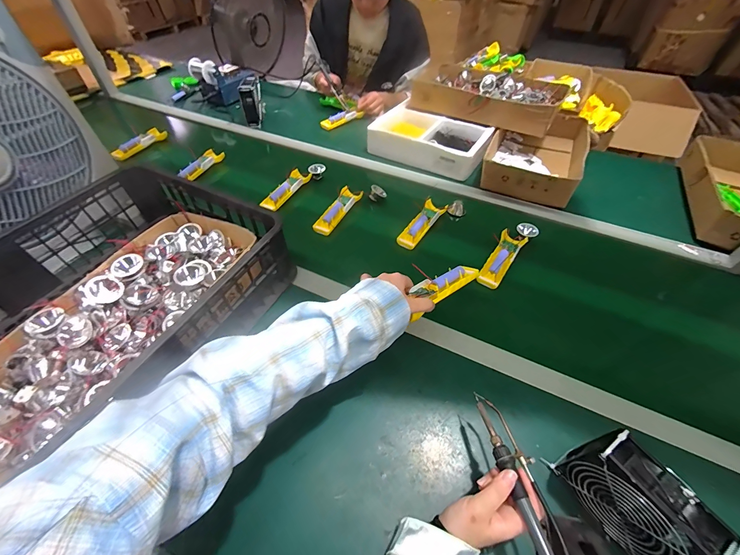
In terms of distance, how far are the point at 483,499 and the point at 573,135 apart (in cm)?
108.5

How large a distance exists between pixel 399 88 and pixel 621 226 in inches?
36.59

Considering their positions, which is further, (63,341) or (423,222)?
(423,222)

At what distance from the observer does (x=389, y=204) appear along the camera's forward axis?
842 millimetres

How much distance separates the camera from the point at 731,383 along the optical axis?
0.51 metres

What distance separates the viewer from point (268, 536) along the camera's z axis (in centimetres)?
38.9

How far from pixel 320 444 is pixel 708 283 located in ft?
2.66

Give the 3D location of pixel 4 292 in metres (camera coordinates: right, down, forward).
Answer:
(-0.645, 0.026, 0.561)

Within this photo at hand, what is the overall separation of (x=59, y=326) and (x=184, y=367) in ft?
0.99

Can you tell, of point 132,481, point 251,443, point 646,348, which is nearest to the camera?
point 132,481

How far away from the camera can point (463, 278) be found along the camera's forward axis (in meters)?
0.52

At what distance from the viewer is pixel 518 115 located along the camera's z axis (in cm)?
87.3

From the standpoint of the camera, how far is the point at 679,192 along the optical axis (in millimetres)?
826

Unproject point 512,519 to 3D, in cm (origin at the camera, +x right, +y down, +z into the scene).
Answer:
(14.8, 25.1, 33.0)

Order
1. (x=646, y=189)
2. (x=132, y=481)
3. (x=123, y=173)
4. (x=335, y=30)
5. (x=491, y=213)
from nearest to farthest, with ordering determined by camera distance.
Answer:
(x=132, y=481) < (x=123, y=173) < (x=491, y=213) < (x=646, y=189) < (x=335, y=30)

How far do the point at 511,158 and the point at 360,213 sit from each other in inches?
19.54

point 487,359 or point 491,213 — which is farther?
point 491,213

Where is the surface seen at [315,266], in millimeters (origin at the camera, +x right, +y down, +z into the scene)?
(-124, -25, 726)

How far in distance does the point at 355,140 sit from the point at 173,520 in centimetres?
113.7

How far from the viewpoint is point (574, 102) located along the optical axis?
116.6 centimetres

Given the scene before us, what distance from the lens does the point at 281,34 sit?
1520mm

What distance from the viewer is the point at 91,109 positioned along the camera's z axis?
1251 millimetres

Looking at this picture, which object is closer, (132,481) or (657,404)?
(132,481)
